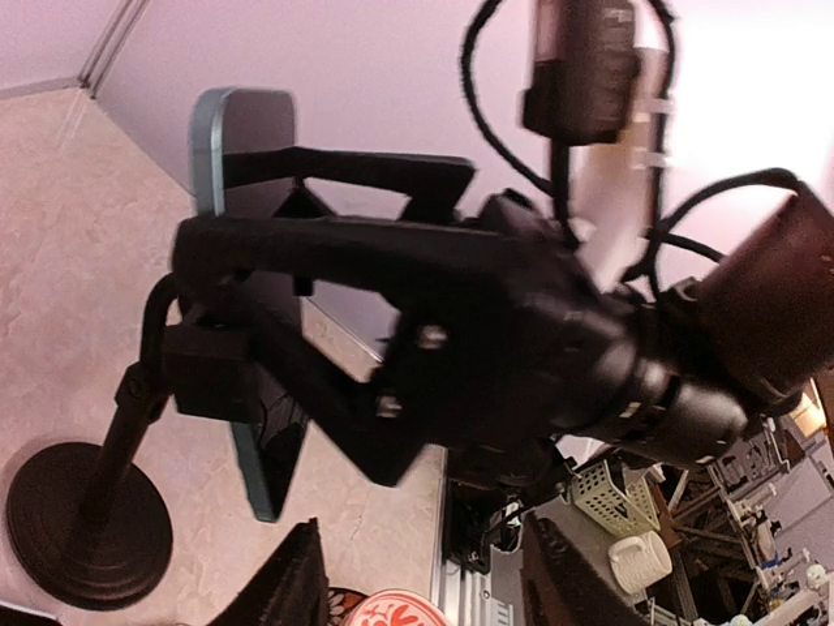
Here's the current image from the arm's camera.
In order to align with the small black stand at (87, 521), should the arm translate left or right?
left
For the tool to point directly at the small black stand at (87, 521), does it move up or down in the camera picture?
down
